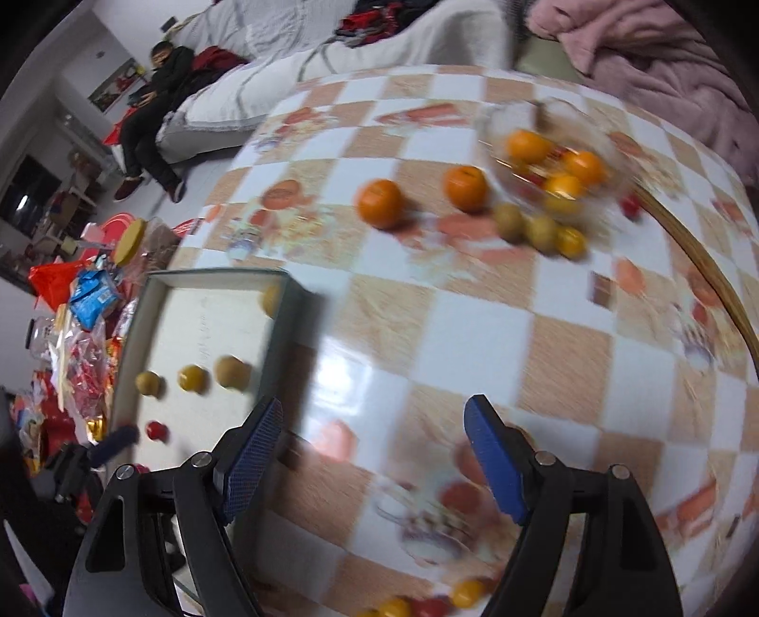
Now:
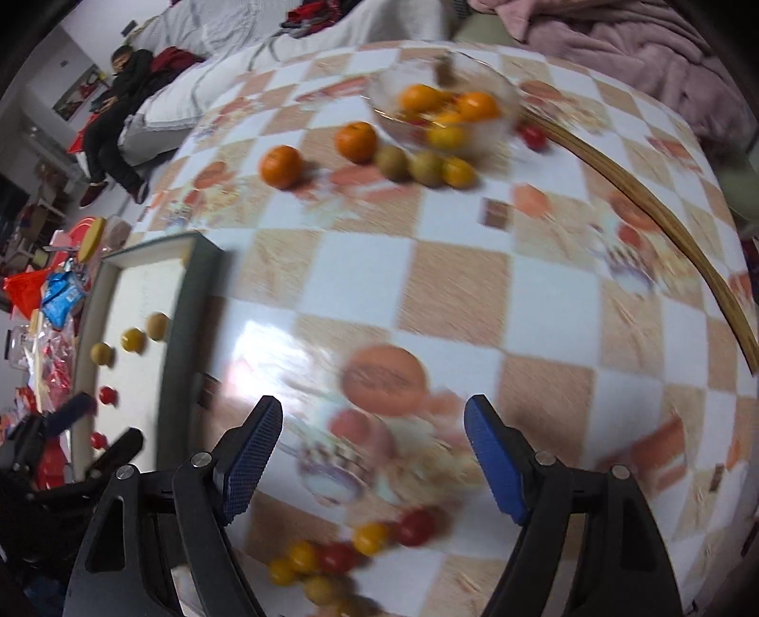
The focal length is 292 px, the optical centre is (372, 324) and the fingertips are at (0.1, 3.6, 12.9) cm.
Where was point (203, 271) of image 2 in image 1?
[289, 315]
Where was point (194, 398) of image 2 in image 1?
[275, 455]
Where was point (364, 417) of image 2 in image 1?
[474, 490]
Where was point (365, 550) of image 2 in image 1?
[462, 605]
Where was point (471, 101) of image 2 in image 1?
[579, 161]
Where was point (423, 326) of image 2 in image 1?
[537, 404]
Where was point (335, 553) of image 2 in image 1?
[430, 608]
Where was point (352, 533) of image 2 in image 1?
[449, 590]
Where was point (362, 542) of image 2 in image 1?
[460, 598]
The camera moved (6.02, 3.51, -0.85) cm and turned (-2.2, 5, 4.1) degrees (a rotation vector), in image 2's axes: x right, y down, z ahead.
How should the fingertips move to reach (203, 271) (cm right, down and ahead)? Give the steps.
Match in image 1: (289, 315)
Lens distortion: too large to triangulate
Depth ≈ 20.6 cm
Right of the camera ≈ -13.7 cm
Down from the camera ≈ -4.2 cm
From the fingertips = (right, down, depth) − fingertips = (-13.7, -4.2, 20.6) − (0.1, 3.6, 12.9) = (-13.8, -7.8, 7.7) cm
Would the fingertips close on that exact spot? no
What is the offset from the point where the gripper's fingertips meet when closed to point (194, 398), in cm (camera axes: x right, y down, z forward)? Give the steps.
Match in image 1: (275, 455)
Lens distortion: too large to triangulate
Depth ≈ 19.5 cm
Right of the camera ≈ -14.1 cm
Down from the camera ≈ 5.9 cm
From the fingertips = (right, down, depth) − fingertips = (-14.1, 5.9, 19.5) − (0.1, 3.6, 12.9) = (-14.2, 2.3, 6.6) cm
Would the fingertips close on that exact spot? no
